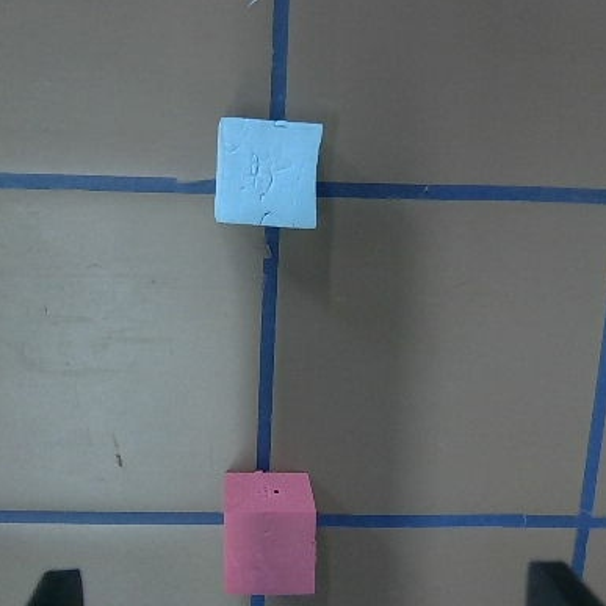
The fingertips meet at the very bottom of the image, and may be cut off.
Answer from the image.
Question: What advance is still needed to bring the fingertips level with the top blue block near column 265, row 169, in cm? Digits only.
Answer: 27.2

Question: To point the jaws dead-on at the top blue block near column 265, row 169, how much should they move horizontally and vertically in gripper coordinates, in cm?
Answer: 0.2 left and 11.4 up

